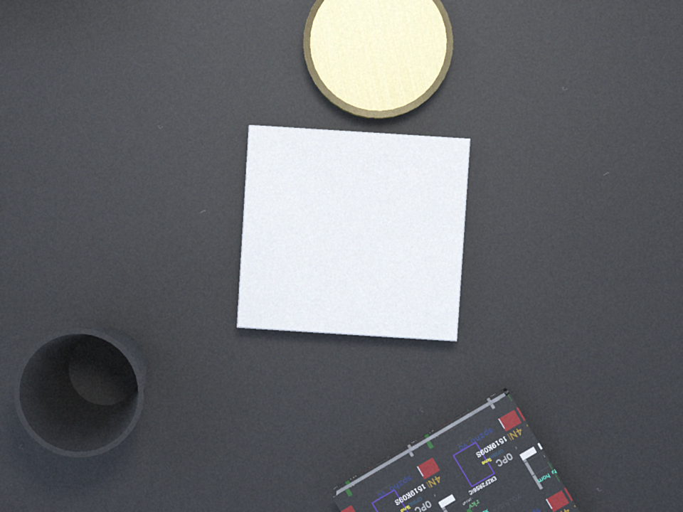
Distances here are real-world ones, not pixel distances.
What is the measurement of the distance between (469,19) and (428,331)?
184 mm

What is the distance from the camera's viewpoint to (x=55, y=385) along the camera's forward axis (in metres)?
1.028

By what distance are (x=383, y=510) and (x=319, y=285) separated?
0.447ft

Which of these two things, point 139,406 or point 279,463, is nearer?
point 139,406

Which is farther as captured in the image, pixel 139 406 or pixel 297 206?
pixel 297 206

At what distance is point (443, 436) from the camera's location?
104.0cm

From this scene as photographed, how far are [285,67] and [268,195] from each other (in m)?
0.080

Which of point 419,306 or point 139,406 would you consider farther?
point 419,306

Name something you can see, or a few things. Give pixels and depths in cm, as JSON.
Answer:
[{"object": "box", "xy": [353, 232], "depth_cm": 103.0}]

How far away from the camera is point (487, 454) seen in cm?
104.0

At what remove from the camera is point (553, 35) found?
1.053 metres

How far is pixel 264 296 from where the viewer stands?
1032 millimetres

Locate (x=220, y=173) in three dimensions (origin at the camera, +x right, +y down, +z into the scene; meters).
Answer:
(-0.071, -0.048, 1.058)

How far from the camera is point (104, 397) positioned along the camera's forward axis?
3.482 ft

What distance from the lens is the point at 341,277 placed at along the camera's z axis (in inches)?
40.61

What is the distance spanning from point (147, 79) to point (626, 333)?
319 millimetres

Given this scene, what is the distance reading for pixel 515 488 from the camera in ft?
3.417

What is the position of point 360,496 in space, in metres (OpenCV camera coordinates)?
(0.011, 0.139, 1.042)
